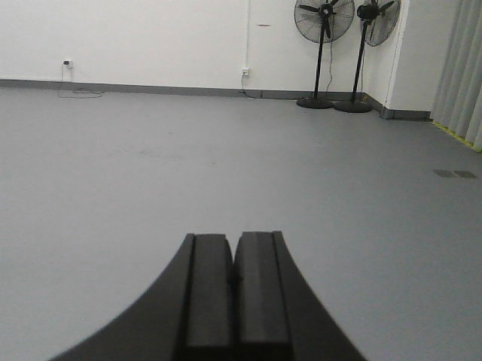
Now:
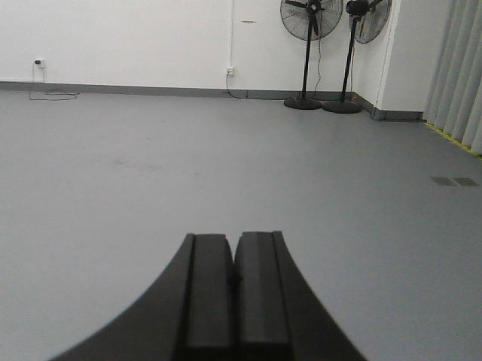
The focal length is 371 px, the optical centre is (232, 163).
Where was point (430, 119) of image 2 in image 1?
[436, 118]
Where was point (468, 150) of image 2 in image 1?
[471, 146]
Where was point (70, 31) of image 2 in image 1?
[97, 34]
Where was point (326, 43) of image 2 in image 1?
[338, 45]
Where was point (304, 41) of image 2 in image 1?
[317, 44]
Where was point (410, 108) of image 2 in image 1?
[417, 108]
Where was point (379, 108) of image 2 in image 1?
[387, 108]
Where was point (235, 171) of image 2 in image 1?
[249, 162]
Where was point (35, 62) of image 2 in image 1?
[63, 63]
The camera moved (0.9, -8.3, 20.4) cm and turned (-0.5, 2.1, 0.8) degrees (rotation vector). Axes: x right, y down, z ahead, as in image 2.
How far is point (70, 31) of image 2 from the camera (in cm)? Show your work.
Match in image 1: (97, 34)
Lens distortion: small
With the camera's turn undone = (97, 34) rotated by (0.5, -2.1, -0.8) degrees = (79, 31)
Disparity in x = 79 - 70 = 9 px, too small to triangulate
Depth ≈ 383.6 cm
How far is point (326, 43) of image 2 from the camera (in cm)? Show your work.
Match in image 1: (338, 45)
Lens distortion: small
With the camera's turn undone = (338, 45) rotated by (0.5, -2.1, -0.8) degrees = (322, 41)
Disparity in x = 322 - 326 = -4 px, too small to triangulate
Depth ≈ 377.9 cm
